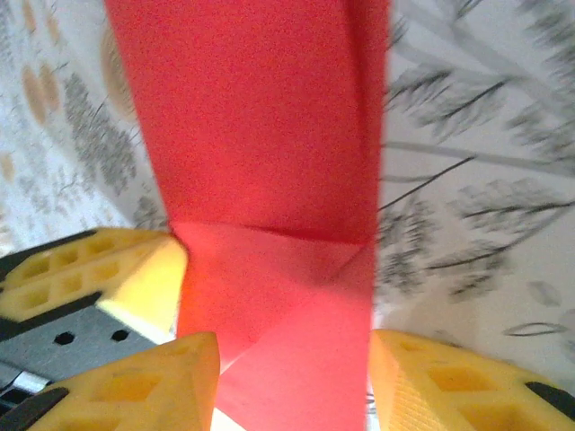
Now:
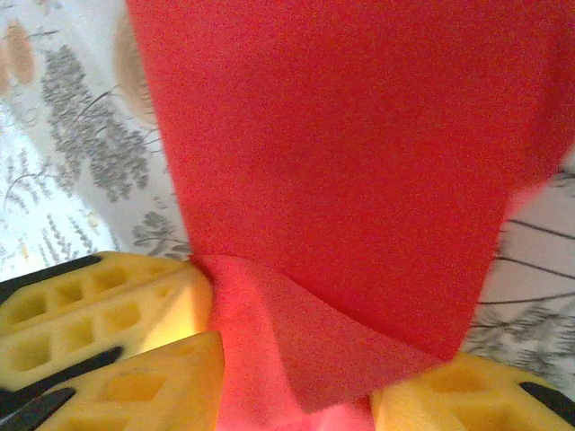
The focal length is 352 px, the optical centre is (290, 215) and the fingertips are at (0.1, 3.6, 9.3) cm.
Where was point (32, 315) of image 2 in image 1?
[38, 273]
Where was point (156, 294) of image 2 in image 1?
[134, 254]
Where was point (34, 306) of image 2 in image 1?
[41, 267]
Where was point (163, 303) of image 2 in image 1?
[139, 259]
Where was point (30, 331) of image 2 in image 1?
[35, 283]
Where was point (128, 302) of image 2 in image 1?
[110, 261]
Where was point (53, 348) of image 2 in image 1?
[51, 293]
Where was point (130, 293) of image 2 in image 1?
[113, 255]
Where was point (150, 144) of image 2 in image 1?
[133, 138]
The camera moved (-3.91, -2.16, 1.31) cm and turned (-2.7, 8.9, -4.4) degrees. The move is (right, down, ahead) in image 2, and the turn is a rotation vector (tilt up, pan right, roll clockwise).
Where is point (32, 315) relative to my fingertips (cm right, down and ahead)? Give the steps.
Match in image 1: (38, 273)
Lens distortion: small
Corrected for the turn = (38, 273) rotated by (2.7, -8.9, 4.4) degrees = (-58, 239)
Shift in x = -58 - 32 = -90 px
Pixels from centre = -58 - 290 = -348 px
Depth = (focal length · move right - pixels from centre · move ahead) / shift = (352 · (-3.91) - (-348) · 1.31) / (-90) = (-1376.32 - (-455.88)) / (-90) = -920.44 / (-90) = 10.2 cm
Right of the camera = (x - centre x) · depth / focal length = (32 - 290) · 10.2 / 352 = -7.5 cm
Down from the camera = (y - centre y) · depth / focal length = (315 - 215) · 10.2 / 352 = 2.9 cm
From the fingertips = (right, down, depth) - fingertips = (-7.5, 2.9, 10.2) - (0.1, 3.6, 9.3) = (-7.6, -0.7, 0.9) cm
If I closed now, would that point be between the fingertips? no
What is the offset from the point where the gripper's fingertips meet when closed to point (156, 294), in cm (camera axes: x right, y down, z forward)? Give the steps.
Match in image 1: (134, 254)
Lens distortion: small
Corrected for the turn = (134, 254) rotated by (2.7, -8.9, 4.4) degrees = (62, 225)
Shift in x = 62 - 156 = -94 px
Pixels from centre = 62 - 290 = -228 px
Depth = (focal length · move right - pixels from centre · move ahead) / shift = (352 · (-3.91) - (-228) · 1.31) / (-94) = (-1376.32 - (-298.68)) / (-94) = -1077.64 / (-94) = 11.5 cm
Right of the camera = (x - centre x) · depth / focal length = (156 - 290) · 11.5 / 352 = -4.4 cm
Down from the camera = (y - centre y) · depth / focal length = (294 - 215) · 11.5 / 352 = 2.6 cm
From the fingertips = (right, down, depth) - fingertips = (-4.4, 2.6, 11.5) - (0.1, 3.6, 9.3) = (-4.5, -1.0, 2.2) cm
If I closed now, would that point be between the fingertips? no
